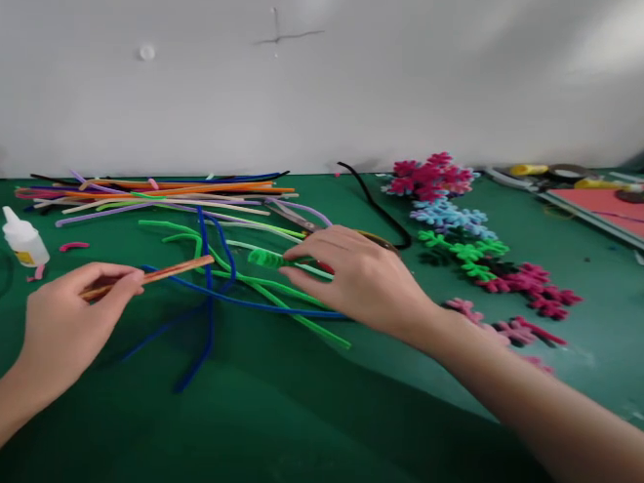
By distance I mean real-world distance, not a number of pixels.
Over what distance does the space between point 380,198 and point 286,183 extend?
15.7cm

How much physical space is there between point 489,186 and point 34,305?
30.70 inches

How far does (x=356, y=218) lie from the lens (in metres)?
0.50

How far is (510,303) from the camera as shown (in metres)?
0.44

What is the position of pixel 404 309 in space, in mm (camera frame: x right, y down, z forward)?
(51, 63, 243)

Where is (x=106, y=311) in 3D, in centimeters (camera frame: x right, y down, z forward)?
(-14.9, 6.8, 17.9)

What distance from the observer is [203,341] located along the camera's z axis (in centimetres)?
24.9

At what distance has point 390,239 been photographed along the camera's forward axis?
1.551 feet

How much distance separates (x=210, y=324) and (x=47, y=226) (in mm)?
281

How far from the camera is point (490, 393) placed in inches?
9.97

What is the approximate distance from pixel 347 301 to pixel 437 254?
0.25 meters

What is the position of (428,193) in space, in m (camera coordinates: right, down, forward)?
(0.150, -0.099, 0.557)

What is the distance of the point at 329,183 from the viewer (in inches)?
22.37

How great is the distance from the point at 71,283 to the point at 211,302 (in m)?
0.14

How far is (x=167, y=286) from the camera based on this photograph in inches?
10.82

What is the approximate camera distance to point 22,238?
0.22 m

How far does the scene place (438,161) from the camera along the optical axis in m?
0.56
